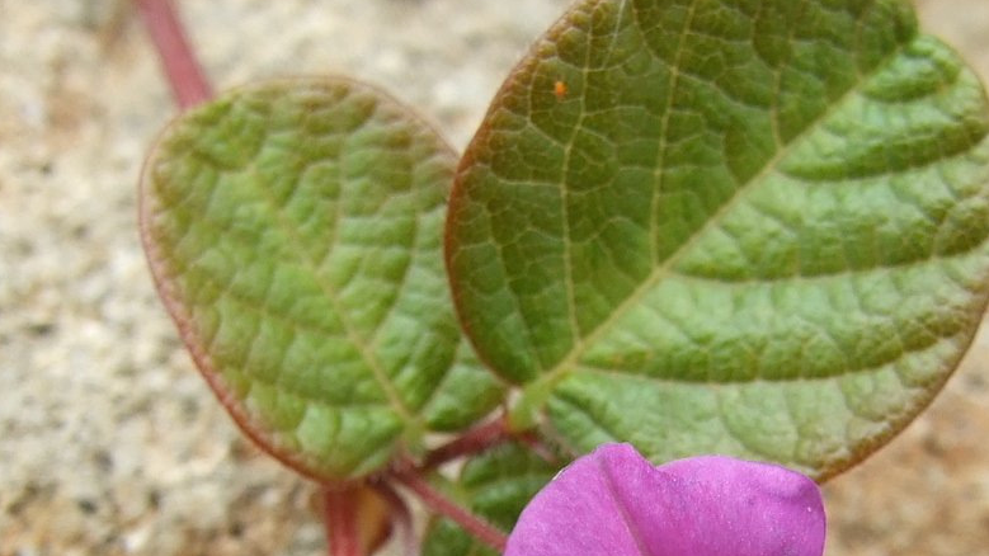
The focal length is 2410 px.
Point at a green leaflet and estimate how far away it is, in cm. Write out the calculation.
Pixel: (730, 211)
Edge pixels: (470, 337), (980, 86)
Size in the image = √((980 - 470)² + (337 - 86)²) = 568 px
True size ≈ 1.3 cm
Depth = focal length × true size / size in the image = 2410 × 1.3 / 568 = 5.5 cm
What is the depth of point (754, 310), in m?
0.055
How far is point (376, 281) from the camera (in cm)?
5.7
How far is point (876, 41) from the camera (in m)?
0.055
